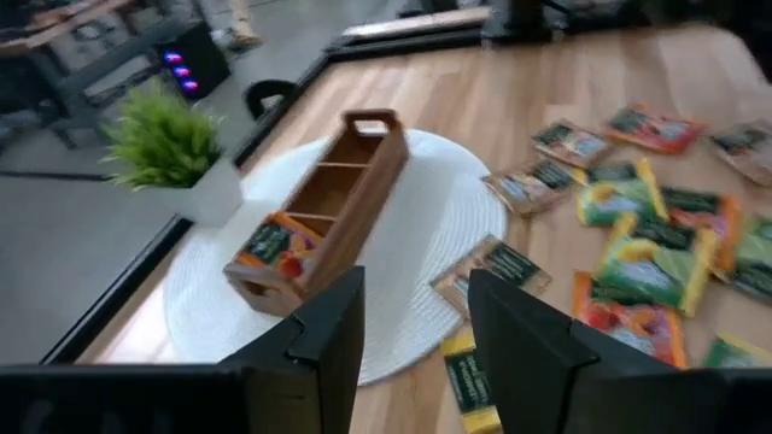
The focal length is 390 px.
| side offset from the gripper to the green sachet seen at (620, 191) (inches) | right: 7.8 |
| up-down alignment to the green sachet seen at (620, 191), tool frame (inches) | down: 1.6 |
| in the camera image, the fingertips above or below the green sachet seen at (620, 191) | below |
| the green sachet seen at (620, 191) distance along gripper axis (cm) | 24.3 |
